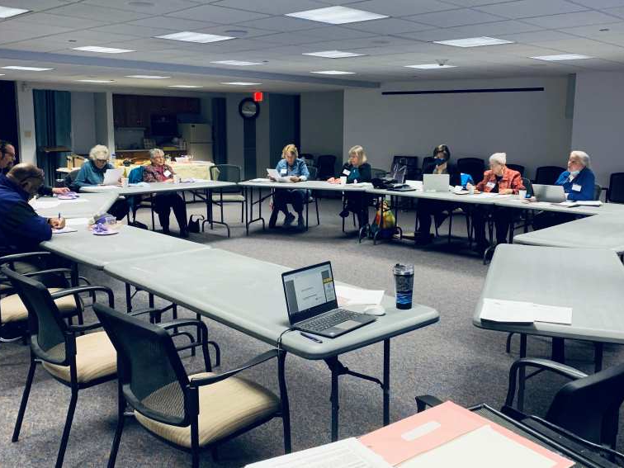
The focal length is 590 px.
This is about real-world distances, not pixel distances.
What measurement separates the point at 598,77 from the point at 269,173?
17.9ft

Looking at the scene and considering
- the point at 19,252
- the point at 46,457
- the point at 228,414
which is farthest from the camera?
the point at 19,252

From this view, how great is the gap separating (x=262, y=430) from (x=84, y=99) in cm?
1363

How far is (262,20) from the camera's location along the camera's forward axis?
204 inches

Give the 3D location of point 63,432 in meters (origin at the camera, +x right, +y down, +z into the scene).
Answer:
(-1.17, 0.93, 2.83)

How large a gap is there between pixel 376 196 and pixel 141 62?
13.3ft

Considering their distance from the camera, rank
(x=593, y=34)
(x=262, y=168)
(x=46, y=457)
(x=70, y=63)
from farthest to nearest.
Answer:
(x=262, y=168), (x=70, y=63), (x=593, y=34), (x=46, y=457)

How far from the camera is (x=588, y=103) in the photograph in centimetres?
931

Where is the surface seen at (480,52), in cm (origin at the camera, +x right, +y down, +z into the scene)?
(203, -218, 701)

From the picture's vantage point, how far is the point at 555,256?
139 inches

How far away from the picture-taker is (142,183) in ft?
25.9

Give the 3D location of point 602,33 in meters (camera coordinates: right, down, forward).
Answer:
(2.70, -1.87, 5.37)

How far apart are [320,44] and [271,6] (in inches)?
81.8

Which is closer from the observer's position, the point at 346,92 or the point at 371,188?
the point at 371,188

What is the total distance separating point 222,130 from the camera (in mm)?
16490

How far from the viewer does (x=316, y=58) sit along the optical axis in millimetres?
7952

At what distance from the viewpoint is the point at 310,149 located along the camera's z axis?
1521cm

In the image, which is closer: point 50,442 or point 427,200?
point 50,442

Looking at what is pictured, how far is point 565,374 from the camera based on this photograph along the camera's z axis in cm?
201

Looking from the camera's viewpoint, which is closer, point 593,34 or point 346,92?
point 593,34

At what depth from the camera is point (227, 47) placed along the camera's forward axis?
276 inches

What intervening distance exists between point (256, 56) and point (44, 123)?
8435mm

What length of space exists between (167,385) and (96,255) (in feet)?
6.01
